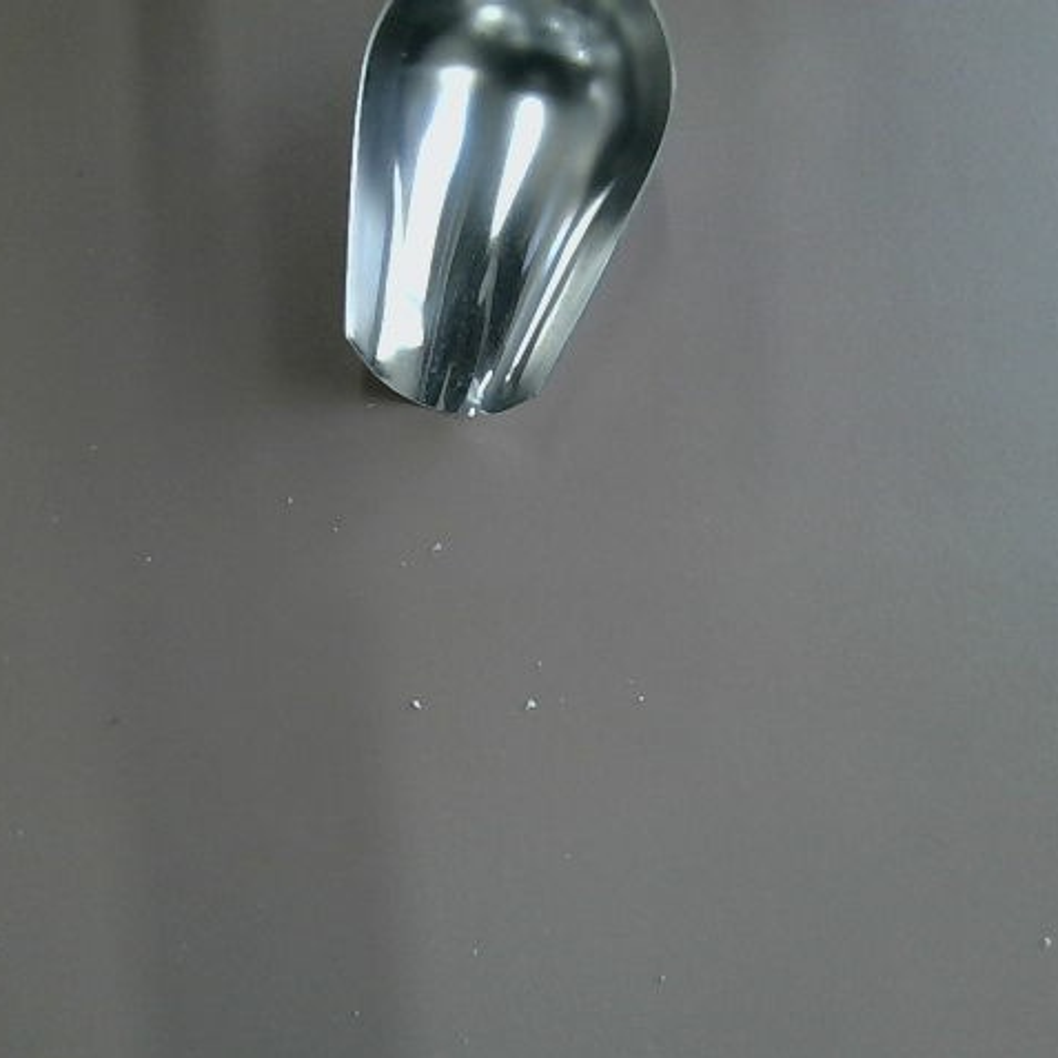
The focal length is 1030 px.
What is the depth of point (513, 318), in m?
0.33
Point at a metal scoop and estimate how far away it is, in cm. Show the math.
Location: (511, 116)
Opposite edges: (351, 190), (629, 213)
Span in pixels = √((629 - 351)² + (213 - 190)²) = 279 px
Real span ≈ 8.9 cm
Distance = focal length · real span / span in pixels = 1030 · 8.9 / 279 = 32.9 cm
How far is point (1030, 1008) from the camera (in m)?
0.35
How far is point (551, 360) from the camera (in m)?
0.33
